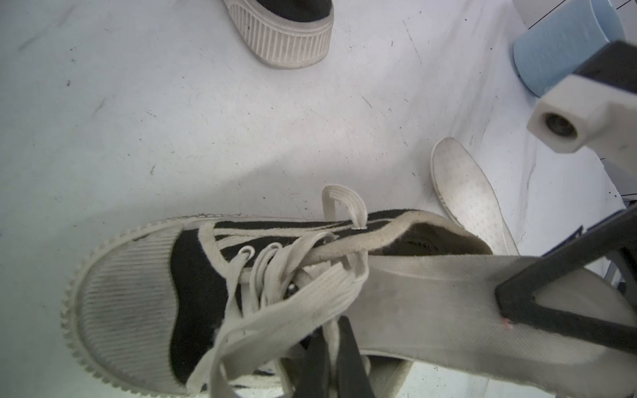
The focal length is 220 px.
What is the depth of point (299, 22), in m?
0.162
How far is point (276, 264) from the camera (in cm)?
8.6
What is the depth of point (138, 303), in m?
0.099
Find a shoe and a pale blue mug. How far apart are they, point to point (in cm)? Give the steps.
Shoe: at (284, 28), depth ~ 16.3 cm
Pale blue mug: at (565, 39), depth ~ 28.3 cm
Difference across the image ~ 34.2 cm
Depth difference = 28.3 - 16.3 = 12.0 cm
Straight-line distance = sqrt(difference across the image**2 + depth difference**2) = sqrt(34.2**2 + 12.0**2) = 36.2 cm
